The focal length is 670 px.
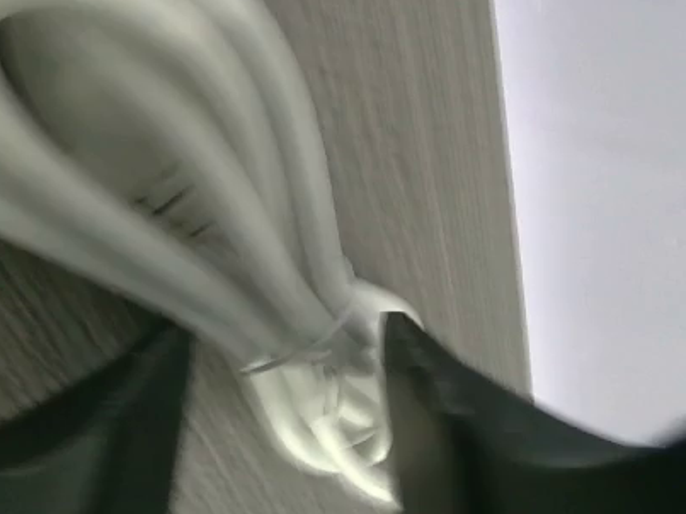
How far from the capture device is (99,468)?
0.077 meters

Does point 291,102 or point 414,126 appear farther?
point 414,126

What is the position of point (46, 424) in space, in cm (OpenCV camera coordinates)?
(-3.8, 2.2, 8.4)

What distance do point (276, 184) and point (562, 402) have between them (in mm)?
212

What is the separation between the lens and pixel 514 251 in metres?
0.255

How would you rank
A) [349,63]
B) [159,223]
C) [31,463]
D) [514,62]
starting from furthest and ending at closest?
[514,62]
[349,63]
[159,223]
[31,463]

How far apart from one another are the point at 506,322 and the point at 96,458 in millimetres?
211

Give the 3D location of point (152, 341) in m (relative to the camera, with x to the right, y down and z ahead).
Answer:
(-0.036, 0.016, 0.123)

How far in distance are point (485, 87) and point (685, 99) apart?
5.6cm

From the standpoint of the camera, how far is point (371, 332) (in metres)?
0.178

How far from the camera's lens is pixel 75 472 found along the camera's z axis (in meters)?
0.069

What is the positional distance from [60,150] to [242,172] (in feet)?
0.110

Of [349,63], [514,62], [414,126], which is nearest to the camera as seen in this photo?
[349,63]

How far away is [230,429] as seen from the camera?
0.171 metres

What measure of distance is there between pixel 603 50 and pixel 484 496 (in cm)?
16.1

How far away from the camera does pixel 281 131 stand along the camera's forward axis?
0.140 meters

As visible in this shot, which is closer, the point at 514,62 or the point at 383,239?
the point at 383,239

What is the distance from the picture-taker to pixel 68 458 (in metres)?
0.071

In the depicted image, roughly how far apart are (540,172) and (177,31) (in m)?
0.163

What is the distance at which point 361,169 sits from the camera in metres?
0.181

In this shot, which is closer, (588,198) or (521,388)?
(588,198)

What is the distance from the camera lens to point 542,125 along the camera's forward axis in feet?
0.741

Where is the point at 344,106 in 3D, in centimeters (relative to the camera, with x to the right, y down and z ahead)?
(0.0, -3.8, 17.0)
